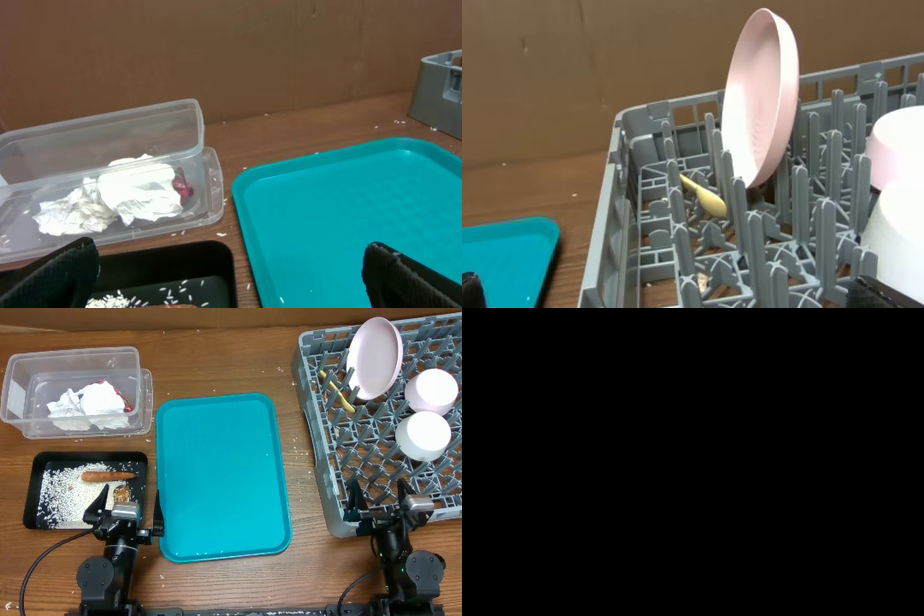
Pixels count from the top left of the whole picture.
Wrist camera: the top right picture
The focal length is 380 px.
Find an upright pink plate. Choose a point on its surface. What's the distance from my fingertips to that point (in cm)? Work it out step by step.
Where the fingertips would meet: pixel (663, 295), depth ≈ 9.5 cm
Upright pink plate: pixel (762, 94), depth ≈ 41.4 cm
Ahead = object depth − fingertip depth = 41.4 − 9.5 = 31.9 cm
Right of the fingertips ≈ 10.8 cm
Down from the fingertips ≈ -10.2 cm
Total distance = √(ahead² + right² + down²) = √(31.9² + 10.8² + (-10.2)²) = 35.2 cm
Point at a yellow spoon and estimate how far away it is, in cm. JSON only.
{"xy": [701, 195], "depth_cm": 34.7}
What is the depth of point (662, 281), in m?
0.35
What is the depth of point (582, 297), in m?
0.21
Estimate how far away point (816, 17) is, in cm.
53.7
